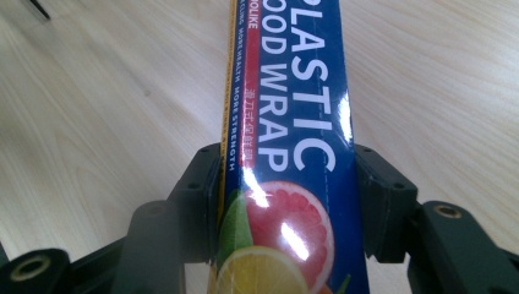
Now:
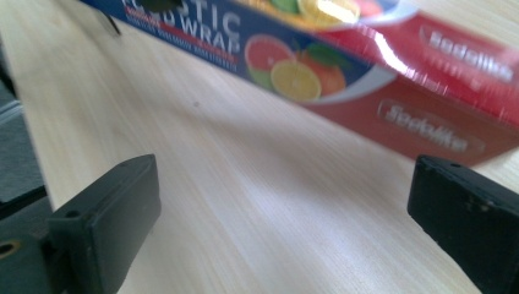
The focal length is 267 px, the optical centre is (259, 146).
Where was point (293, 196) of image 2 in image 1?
hidden
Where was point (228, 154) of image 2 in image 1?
[188, 148]
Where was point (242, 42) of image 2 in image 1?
moved
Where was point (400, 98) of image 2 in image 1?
moved
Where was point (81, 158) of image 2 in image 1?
[23, 172]
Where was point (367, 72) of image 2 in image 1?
moved
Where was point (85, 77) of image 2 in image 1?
[14, 75]
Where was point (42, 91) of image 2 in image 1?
out of view
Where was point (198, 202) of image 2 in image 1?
hidden
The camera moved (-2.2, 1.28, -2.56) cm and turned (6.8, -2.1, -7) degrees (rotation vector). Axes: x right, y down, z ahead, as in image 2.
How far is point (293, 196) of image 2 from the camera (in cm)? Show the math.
In image 1: hidden, so can't triangulate
Depth by eye: about 21.4 cm
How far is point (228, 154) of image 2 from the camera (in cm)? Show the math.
In image 1: (188, 148)
Lens distortion: small
With the camera's turn undone = (188, 148) rotated by (-6.8, 2.1, 7) degrees = (196, 172)
Parallax in x = 196 - 228 = -32 px
Pixels from centre = 196 - 259 = -63 px
Depth = (focal length * move right - pixels from centre * move ahead) / parallax = (267 * (-2.2) - (-63) * (-2.56)) / (-32) = (-587.4 - 161.28) / (-32) = -748.68 / (-32) = 23.4 cm
